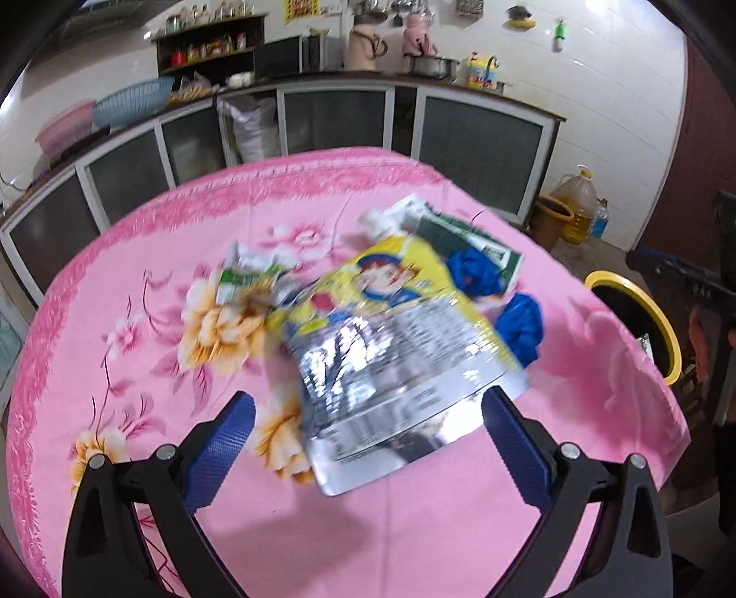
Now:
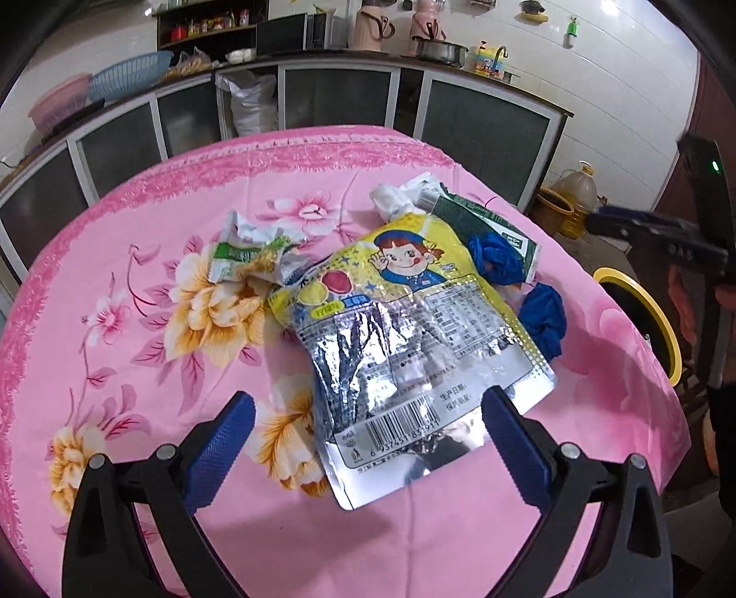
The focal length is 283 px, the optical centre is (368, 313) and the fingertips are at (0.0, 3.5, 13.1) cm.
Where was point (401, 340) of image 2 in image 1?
[379, 350]
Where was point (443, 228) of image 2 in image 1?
[422, 247]
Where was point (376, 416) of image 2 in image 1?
[356, 415]
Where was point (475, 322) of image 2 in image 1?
[448, 332]
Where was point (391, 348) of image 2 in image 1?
[370, 357]
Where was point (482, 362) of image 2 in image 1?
[453, 367]
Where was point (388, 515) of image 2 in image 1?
[367, 502]
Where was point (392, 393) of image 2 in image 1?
[370, 395]
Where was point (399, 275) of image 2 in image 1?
[379, 293]
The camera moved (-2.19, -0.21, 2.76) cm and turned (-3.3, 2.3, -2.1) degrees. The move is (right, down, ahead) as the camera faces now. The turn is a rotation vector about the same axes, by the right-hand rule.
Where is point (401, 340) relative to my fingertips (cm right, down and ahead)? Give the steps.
In image 1: (379, 350)
Lens distortion: small
Corrected for the turn = (379, 350) rotated by (3.3, -2.3, 2.1) degrees = (367, 334)
Parallax in x = 367 − 401 = -34 px
Pixels from centre = 367 − 368 = -1 px
Depth = (focal length × move right − pixels from centre × move ahead) ÷ parallax = (283 × (-2.19) − (-1) × 2.76) ÷ (-34) = (-619.77 − (-2.76)) ÷ (-34) = -617.01 ÷ (-34) = 18.1 cm
Right of the camera = (x − centre x) × depth ÷ focal length = (401 − 368) × 18.1 ÷ 283 = 2.1 cm
Down from the camera = (y − centre y) × depth ÷ focal length = (340 − 313) × 18.1 ÷ 283 = 1.7 cm
From the fingertips = (right, down, depth) − fingertips = (2.1, 1.7, 18.1) − (0.0, 3.5, 13.1) = (2.1, -1.8, 5.0) cm
Between the fingers? no
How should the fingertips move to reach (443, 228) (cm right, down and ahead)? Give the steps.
In image 1: (422, 247)
Lens distortion: too large to triangulate
Depth by eye ≈ 22.8 cm
Right of the camera ≈ 6.4 cm
Down from the camera ≈ -7.2 cm
From the fingertips = (right, down, depth) − fingertips = (6.4, -7.2, 22.8) − (0.0, 3.5, 13.1) = (6.4, -10.7, 9.7) cm
Between the fingers? no
